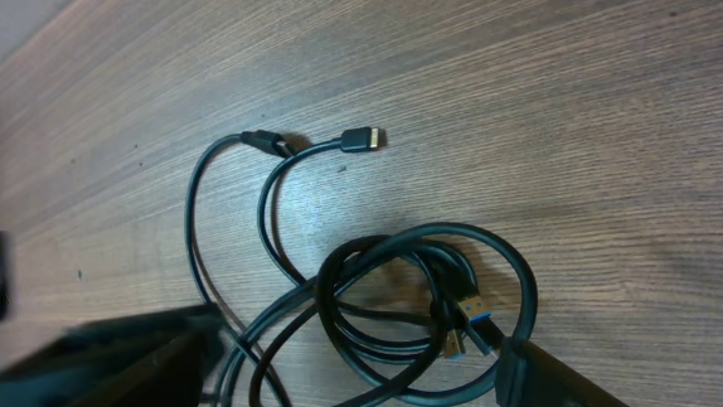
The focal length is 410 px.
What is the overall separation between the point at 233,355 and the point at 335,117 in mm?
201

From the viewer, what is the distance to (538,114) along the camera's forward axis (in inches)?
8.57

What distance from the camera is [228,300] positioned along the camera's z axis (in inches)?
13.04

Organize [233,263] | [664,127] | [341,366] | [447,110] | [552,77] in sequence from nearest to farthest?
1. [664,127]
2. [552,77]
3. [447,110]
4. [341,366]
5. [233,263]

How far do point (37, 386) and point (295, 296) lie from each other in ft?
0.542

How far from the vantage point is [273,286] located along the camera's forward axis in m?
0.307

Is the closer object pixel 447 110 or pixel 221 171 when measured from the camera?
pixel 447 110

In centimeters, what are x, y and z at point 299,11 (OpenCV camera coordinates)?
(-4.6, -14.2, 30.2)

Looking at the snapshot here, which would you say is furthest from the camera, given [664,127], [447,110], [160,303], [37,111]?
[37,111]

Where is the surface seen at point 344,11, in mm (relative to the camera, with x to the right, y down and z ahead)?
(-12, -132, 282)

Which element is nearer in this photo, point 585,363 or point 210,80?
point 585,363

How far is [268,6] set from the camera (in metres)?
0.318

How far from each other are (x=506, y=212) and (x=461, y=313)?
6.0 centimetres

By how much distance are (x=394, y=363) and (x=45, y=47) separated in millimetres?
579

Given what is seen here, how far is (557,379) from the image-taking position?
71mm

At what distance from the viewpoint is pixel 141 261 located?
1.291 ft

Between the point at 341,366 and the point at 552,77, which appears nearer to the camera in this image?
the point at 552,77

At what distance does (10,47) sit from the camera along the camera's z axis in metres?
0.551

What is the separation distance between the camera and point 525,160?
22.0 centimetres

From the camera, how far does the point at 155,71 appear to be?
0.390m

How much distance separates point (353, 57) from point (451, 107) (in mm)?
80

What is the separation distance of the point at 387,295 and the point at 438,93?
12.8 centimetres

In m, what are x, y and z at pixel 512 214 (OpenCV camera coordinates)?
(0.082, 0.006, 0.223)
